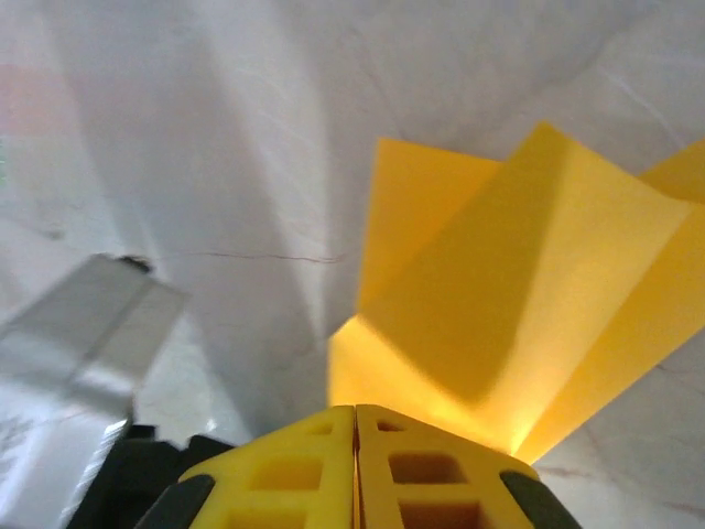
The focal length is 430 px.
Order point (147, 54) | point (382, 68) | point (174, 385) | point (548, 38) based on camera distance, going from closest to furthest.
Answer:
point (548, 38) → point (382, 68) → point (147, 54) → point (174, 385)

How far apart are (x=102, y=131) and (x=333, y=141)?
14.9 centimetres

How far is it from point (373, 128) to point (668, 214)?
0.064 m

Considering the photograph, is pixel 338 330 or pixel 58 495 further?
pixel 338 330

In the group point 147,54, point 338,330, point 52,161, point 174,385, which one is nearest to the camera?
point 338,330

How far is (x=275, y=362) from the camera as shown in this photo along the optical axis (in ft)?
0.499

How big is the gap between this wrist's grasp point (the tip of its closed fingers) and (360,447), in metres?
0.022

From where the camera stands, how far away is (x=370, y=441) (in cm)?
7.3

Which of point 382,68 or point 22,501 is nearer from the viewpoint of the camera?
point 22,501

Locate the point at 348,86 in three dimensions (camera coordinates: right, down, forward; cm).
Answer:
(0.0, -4.6, 11.0)

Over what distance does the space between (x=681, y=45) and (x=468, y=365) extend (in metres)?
0.069

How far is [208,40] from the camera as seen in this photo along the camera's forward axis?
0.142 metres

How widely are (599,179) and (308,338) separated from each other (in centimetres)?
9.3

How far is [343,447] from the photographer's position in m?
0.071

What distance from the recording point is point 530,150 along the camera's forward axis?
8.2 centimetres

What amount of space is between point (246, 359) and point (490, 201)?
113 millimetres

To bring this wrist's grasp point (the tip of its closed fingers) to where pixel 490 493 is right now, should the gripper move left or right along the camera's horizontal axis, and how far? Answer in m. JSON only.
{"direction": "right", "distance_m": 0.018}

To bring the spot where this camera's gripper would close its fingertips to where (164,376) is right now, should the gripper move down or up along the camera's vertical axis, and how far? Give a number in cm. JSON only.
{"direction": "down", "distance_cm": 2.0}

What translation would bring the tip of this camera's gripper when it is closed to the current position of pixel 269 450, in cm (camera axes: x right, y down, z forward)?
(-1.5, -0.4, -2.1)

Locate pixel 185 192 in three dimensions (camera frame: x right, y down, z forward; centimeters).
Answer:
(-6.4, -2.9, 16.9)

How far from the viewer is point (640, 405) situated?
0.265 ft

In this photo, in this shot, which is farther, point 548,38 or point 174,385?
point 174,385

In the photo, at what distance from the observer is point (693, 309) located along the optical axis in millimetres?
71

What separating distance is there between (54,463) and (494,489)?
0.247 ft

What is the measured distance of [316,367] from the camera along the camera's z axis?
13.8 cm

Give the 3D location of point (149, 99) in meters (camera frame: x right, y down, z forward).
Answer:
(-0.080, -0.067, 0.174)

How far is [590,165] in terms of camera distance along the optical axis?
2.97 inches
